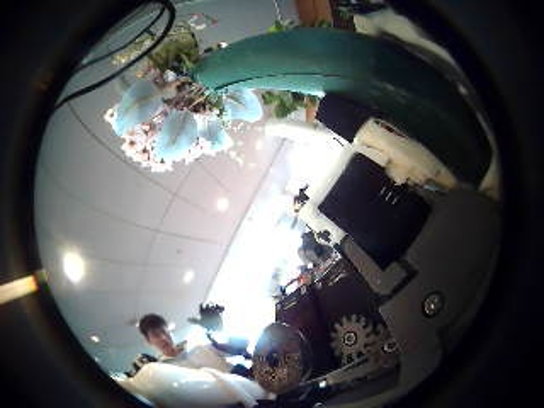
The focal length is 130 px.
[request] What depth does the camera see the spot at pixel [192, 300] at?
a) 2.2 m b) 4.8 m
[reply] a)
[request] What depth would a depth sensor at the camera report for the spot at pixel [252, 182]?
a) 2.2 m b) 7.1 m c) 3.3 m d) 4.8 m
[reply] c)
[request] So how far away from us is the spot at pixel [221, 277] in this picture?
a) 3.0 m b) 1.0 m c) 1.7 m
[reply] a)
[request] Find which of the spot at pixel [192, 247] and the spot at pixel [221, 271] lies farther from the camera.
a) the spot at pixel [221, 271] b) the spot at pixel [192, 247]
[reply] a)
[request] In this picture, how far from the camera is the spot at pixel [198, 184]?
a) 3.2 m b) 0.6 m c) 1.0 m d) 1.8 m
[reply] d)
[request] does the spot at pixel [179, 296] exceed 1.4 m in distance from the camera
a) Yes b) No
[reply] a)
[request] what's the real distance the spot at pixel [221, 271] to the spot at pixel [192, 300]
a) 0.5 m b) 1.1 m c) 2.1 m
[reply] b)
